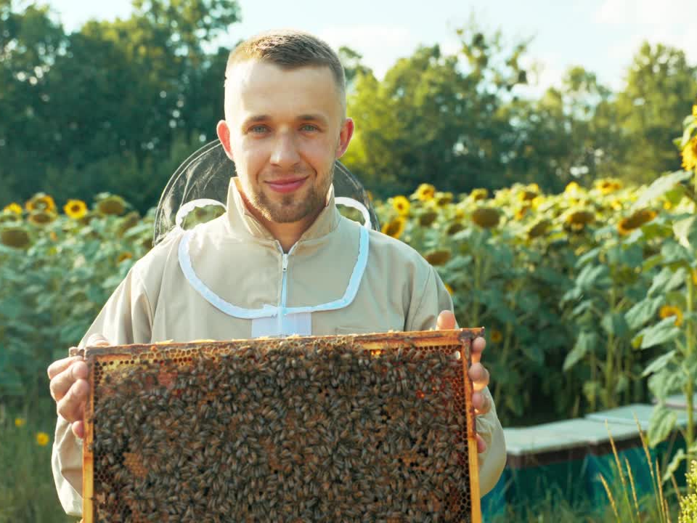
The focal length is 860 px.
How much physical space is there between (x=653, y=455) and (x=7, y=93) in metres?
44.9

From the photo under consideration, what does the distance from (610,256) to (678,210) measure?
121 cm

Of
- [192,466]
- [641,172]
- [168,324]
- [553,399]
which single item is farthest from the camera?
[641,172]

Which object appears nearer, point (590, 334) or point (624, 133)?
point (590, 334)

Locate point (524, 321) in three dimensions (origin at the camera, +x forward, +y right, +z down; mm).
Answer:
(7249, 1492, 508)

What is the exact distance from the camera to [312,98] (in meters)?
2.32

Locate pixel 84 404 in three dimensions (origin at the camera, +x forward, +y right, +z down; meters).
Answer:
(2.00, -0.60, 0.33)

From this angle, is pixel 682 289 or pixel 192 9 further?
pixel 192 9

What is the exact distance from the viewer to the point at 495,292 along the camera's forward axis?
21.8ft

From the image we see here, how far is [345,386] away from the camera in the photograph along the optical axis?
1973mm

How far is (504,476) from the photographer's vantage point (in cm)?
482

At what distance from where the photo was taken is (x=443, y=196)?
8.41m

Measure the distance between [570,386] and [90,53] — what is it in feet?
149

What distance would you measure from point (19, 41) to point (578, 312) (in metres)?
47.1

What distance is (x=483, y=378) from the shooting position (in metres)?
1.99

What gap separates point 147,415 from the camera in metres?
1.98

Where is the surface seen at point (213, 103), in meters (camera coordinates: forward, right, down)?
(49.61, -7.67, -9.01)

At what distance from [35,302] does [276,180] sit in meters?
5.33

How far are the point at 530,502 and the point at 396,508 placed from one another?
3152 mm

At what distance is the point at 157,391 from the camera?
197 centimetres

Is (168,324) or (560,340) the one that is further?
(560,340)

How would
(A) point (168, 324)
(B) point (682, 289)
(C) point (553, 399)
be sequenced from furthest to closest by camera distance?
(C) point (553, 399)
(B) point (682, 289)
(A) point (168, 324)

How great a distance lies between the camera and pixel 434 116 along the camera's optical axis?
4522cm
